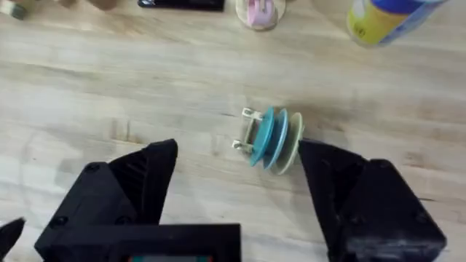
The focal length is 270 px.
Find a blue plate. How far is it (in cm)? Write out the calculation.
Position in the image: (266, 126)
Edges: (253, 165), (273, 108)
Span in pixels = √((273 − 253)² + (165 − 108)²) = 60 px
Real span ≈ 10.8 cm
Depth = focal length × real span ÷ span in pixels = 270 × 10.8 ÷ 60 = 48.6 cm
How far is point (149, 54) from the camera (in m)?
0.576
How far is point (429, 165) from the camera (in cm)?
50.5
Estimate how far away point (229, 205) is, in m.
0.551
